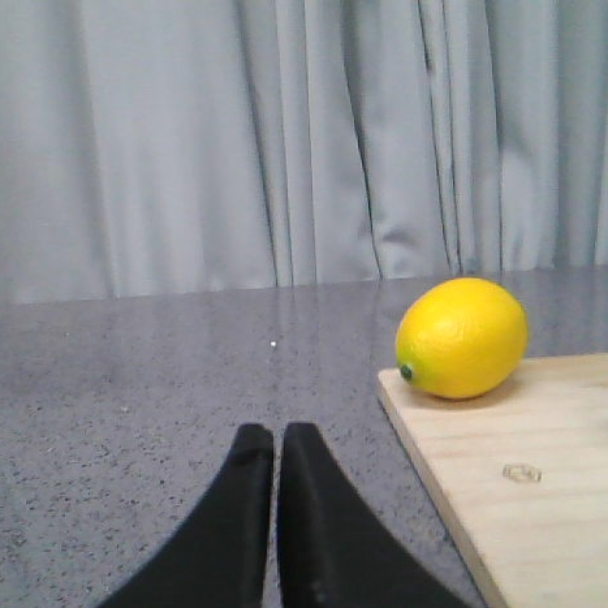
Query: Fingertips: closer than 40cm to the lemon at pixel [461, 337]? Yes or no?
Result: yes
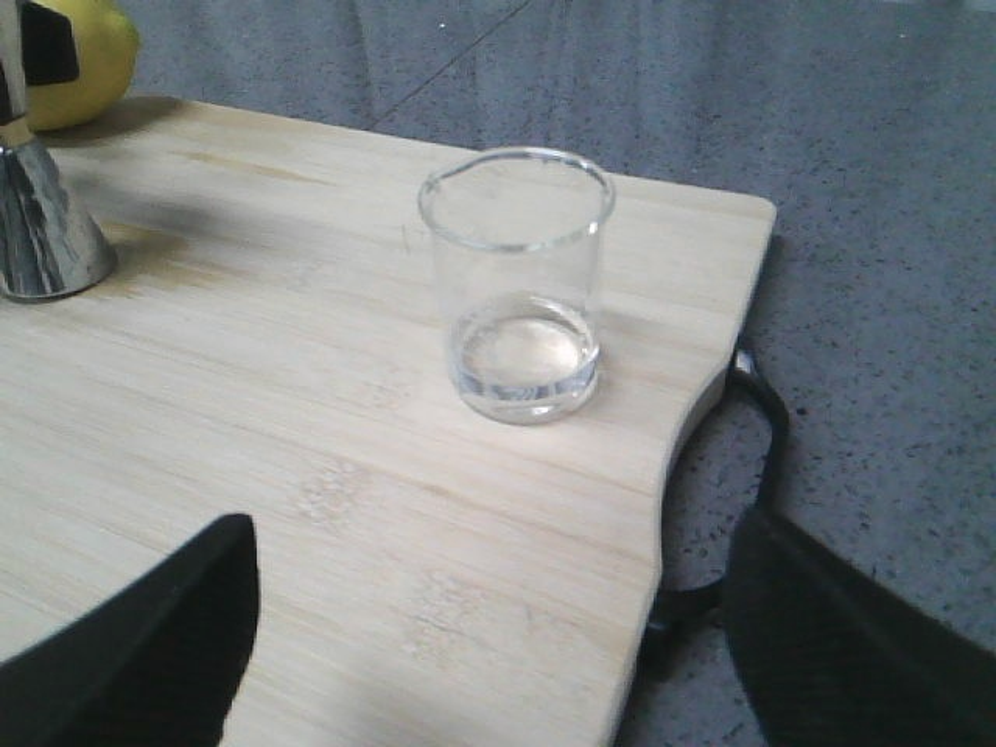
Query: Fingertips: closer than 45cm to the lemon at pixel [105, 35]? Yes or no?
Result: yes
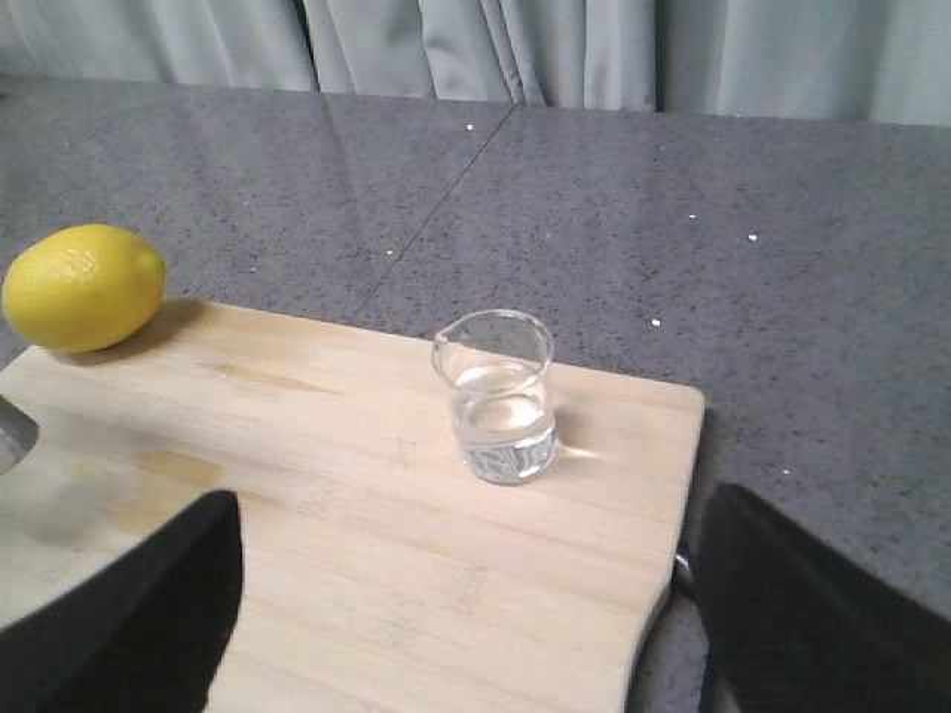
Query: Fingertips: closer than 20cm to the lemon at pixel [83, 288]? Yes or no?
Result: no
